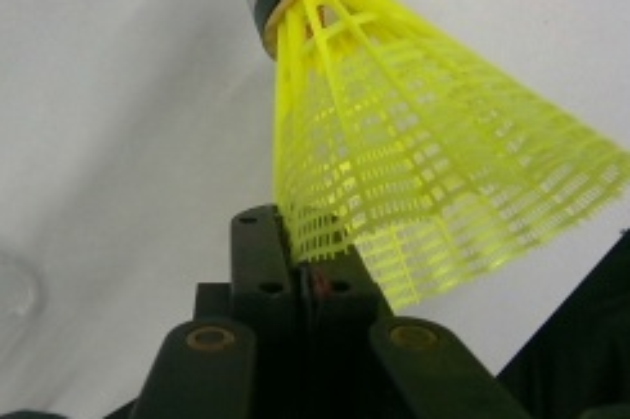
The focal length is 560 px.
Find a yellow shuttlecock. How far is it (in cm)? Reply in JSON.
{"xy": [438, 170], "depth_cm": 8.7}
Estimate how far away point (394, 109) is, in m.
0.09
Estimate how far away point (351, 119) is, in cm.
9.2
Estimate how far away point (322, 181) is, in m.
0.09
